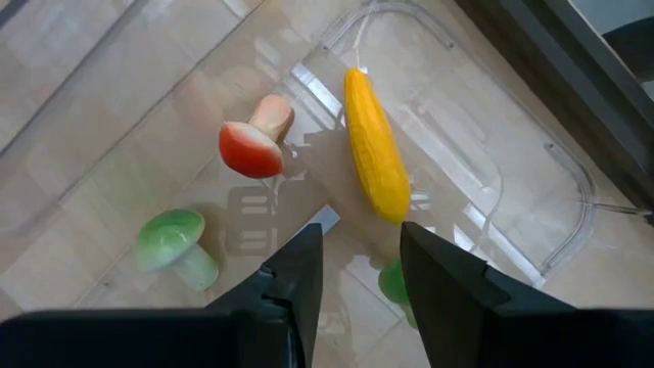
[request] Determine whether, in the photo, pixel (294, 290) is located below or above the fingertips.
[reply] below
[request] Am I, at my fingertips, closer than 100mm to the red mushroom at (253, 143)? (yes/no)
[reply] yes
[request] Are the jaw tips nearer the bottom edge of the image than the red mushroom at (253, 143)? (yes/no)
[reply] yes
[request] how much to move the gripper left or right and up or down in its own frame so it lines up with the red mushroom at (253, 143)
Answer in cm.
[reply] left by 3.7cm and up by 2.7cm
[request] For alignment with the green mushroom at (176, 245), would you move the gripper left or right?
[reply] left
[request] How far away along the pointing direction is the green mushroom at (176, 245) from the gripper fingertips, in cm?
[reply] around 1.3cm
